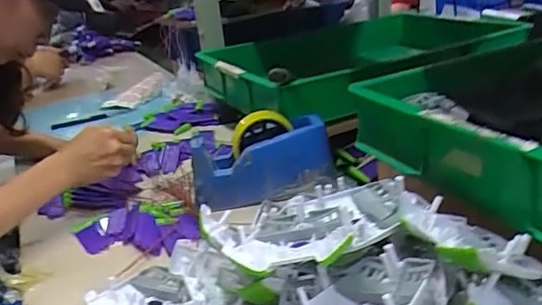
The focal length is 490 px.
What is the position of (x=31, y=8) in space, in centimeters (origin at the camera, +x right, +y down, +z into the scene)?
(-34.6, -20.8, 70.7)

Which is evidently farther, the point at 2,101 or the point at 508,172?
the point at 2,101

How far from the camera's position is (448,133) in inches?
17.20

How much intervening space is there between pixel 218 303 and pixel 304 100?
14.89 inches

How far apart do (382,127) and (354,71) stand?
0.703 feet

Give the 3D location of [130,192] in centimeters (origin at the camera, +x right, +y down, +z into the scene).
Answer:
(-22.6, 6.4, 78.7)

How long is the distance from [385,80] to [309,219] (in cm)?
23.7

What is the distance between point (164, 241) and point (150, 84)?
93.1cm

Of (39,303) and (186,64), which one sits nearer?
(39,303)

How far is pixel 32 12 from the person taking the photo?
70.0 cm

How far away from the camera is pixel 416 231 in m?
0.384

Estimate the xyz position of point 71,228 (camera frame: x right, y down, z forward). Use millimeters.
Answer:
(-276, 105, 677)

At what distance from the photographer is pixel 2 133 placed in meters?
0.867

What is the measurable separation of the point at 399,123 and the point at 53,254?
46.6 cm

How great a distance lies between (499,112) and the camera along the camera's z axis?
2.057 ft

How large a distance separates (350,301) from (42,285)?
0.377 metres

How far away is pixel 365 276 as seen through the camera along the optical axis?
394 millimetres

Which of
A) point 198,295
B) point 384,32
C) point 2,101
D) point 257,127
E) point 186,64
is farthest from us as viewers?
point 186,64

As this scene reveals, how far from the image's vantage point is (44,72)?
1.728 metres

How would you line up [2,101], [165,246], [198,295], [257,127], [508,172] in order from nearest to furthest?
[508,172] → [198,295] → [165,246] → [257,127] → [2,101]

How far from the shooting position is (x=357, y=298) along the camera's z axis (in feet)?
1.207

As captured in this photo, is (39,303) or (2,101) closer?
(39,303)

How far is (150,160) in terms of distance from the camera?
863 mm
